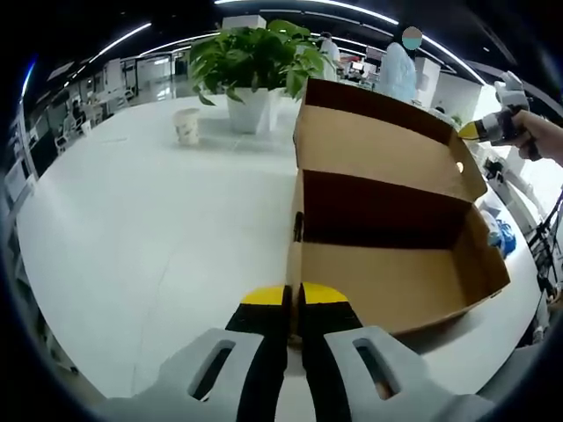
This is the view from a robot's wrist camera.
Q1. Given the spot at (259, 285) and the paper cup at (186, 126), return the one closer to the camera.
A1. the spot at (259, 285)

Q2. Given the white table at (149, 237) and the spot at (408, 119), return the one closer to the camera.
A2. the white table at (149, 237)

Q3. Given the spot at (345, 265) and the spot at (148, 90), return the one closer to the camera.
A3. the spot at (345, 265)

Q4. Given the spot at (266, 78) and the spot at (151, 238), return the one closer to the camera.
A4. the spot at (151, 238)

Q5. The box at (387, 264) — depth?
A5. 20.5 centimetres

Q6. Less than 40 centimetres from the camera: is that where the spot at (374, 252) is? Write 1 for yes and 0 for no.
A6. 1

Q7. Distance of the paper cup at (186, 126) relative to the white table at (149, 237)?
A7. 27.7 centimetres

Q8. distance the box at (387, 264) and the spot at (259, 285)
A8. 15.8 centimetres

